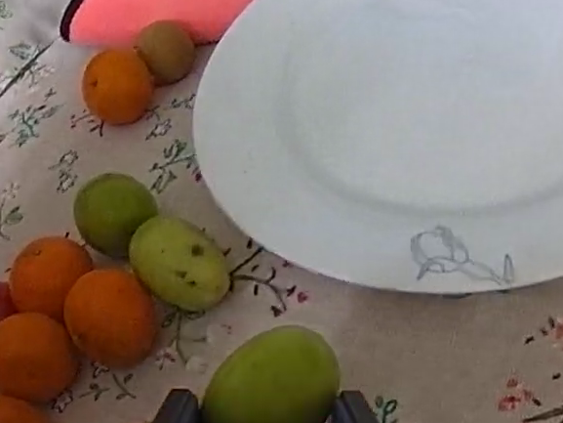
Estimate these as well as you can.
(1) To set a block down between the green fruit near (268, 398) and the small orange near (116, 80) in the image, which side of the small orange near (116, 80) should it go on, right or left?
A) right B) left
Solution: A)
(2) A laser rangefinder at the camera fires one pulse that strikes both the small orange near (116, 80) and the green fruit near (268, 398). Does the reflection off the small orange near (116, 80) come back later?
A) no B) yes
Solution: B)
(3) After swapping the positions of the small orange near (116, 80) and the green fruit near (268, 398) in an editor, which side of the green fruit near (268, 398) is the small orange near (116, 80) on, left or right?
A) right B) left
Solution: A)
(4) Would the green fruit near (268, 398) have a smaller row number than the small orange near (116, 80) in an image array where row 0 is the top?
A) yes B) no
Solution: B)
